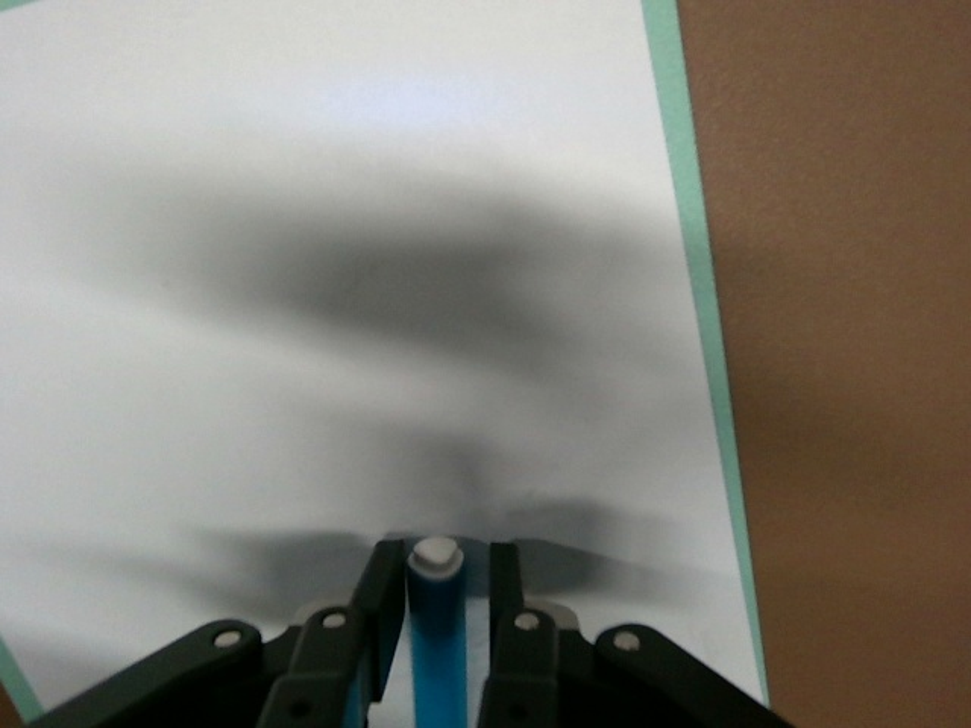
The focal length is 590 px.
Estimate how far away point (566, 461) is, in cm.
15.9
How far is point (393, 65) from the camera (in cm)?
13.3
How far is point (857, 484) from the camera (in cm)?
16.6
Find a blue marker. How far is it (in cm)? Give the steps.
Location: (436, 580)
Edges: (412, 633), (465, 632)
Size in the image = sqrt((465 - 412)**2 + (633 - 632)**2) = 53 px
True size ~ 1.4 cm
Distance = focal length * true size / size in the image = 590 * 1.4 / 53 = 15.6 cm
